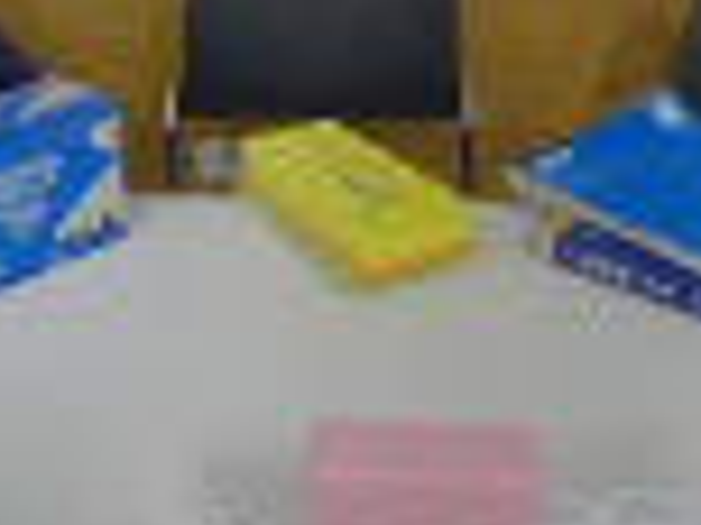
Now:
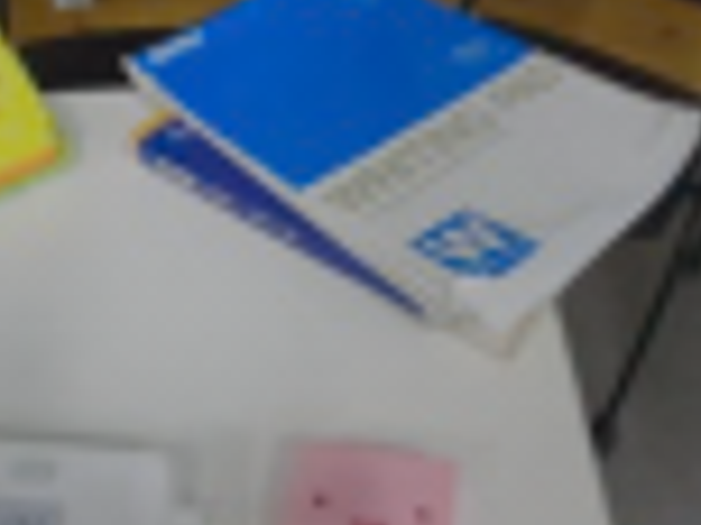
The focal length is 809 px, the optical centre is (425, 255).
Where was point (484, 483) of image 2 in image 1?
out of view
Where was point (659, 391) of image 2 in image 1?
out of view
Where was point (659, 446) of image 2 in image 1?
out of view
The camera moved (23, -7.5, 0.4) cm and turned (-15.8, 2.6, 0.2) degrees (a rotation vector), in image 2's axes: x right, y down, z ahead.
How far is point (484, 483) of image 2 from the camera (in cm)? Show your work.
Match in image 1: out of view, so can't triangulate
Estimated depth ≈ 35.0 cm
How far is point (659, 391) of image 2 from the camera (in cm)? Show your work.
Match in image 1: out of view, so can't triangulate
Estimated depth ≈ 137.1 cm
